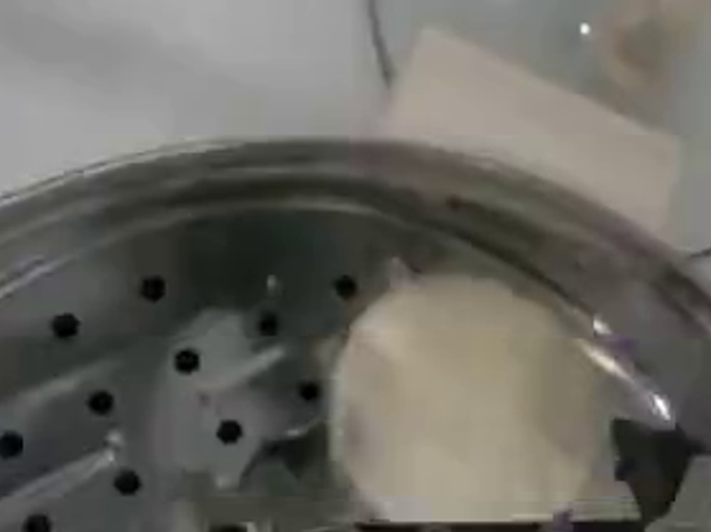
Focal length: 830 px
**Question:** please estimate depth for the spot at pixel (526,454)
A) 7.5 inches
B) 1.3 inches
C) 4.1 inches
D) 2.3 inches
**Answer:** A)

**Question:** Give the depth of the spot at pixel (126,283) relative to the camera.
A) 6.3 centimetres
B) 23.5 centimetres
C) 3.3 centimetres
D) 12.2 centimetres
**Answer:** B)

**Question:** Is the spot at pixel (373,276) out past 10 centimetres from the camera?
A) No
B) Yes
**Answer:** B)

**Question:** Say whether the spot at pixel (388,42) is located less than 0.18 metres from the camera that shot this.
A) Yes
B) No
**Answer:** B)

